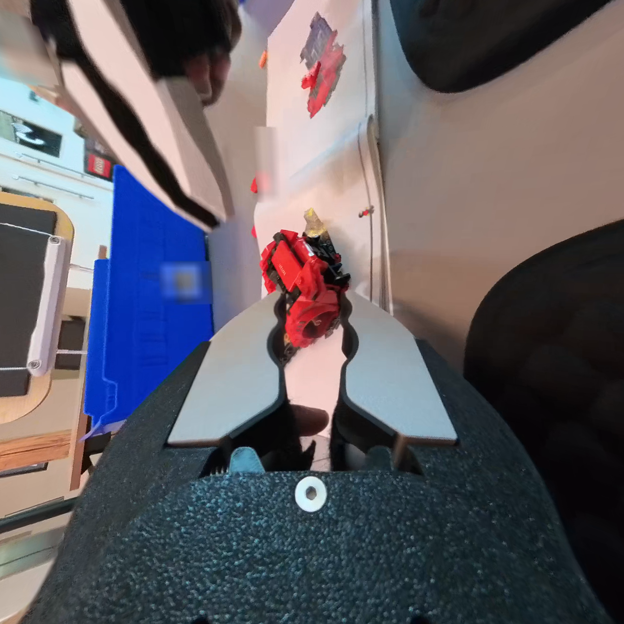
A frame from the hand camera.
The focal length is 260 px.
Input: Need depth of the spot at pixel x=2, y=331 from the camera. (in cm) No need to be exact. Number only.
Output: 37
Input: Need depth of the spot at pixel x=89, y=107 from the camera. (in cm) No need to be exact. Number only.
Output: 12
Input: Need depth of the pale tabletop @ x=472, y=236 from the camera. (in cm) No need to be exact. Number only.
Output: 11
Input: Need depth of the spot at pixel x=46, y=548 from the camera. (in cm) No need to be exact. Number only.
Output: 377
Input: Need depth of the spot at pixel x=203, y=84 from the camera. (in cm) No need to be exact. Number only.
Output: 12
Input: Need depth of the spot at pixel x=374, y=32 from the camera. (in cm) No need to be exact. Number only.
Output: 17
